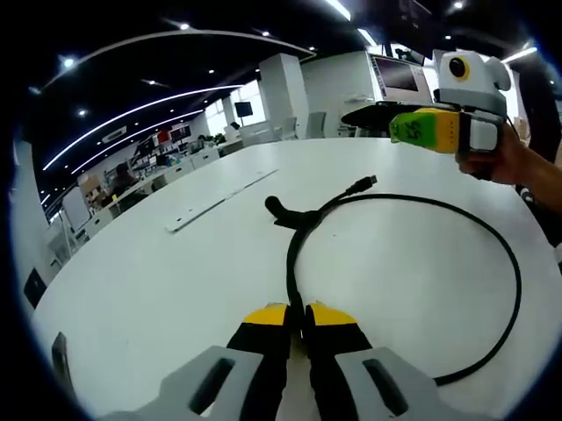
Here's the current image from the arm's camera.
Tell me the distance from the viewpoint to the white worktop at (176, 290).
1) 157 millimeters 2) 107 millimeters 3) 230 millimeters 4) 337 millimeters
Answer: 1) 157 millimeters
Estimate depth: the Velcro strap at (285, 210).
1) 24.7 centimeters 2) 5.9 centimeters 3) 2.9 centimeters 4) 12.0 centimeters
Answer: 1) 24.7 centimeters
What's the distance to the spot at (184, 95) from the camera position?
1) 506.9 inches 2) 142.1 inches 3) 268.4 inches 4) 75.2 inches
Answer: 2) 142.1 inches
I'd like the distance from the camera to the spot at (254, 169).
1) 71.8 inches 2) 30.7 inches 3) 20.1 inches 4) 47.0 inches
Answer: 3) 20.1 inches
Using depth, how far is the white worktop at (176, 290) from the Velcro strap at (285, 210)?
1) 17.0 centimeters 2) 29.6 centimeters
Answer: 1) 17.0 centimeters
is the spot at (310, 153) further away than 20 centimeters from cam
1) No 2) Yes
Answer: 2) Yes
